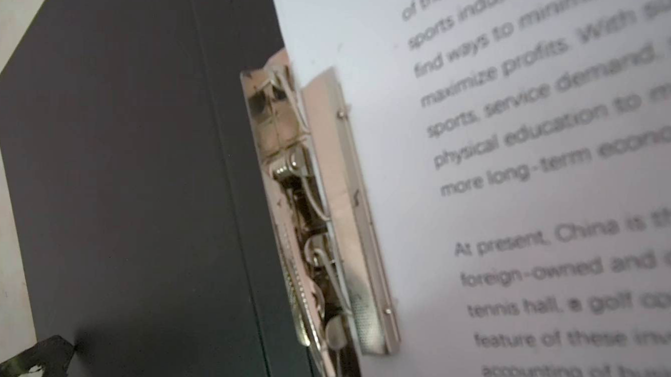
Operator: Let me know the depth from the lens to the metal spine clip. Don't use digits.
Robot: nine centimetres
